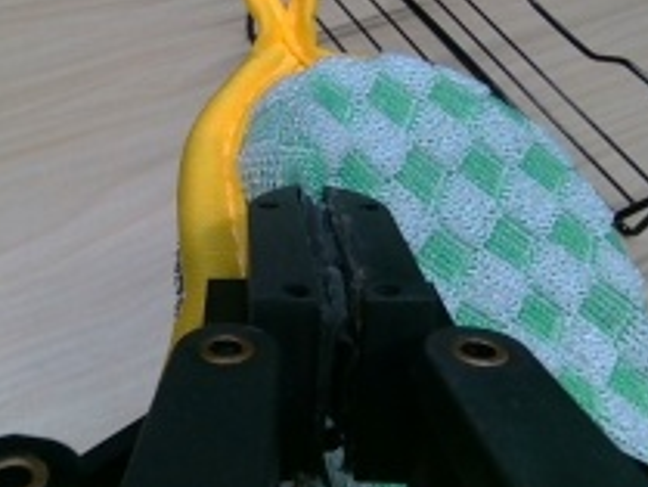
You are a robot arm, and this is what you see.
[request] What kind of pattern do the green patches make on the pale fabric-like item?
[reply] Checkered
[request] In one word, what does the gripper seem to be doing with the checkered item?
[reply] Grasping
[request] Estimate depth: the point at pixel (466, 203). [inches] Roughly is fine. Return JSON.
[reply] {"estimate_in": 6}
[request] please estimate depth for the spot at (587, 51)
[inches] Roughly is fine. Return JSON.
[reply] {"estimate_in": 16}
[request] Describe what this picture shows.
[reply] A black robotic gripper is positioned over a green and white checkered item with a yellow edge, with a black wire rack behind it on a light wood-look surface.
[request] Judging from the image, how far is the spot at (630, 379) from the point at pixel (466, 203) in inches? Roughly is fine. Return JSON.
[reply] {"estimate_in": 2}
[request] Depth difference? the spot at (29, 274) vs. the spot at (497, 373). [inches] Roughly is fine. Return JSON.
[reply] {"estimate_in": 8}
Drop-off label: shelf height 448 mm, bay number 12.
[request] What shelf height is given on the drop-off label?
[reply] 448 mm
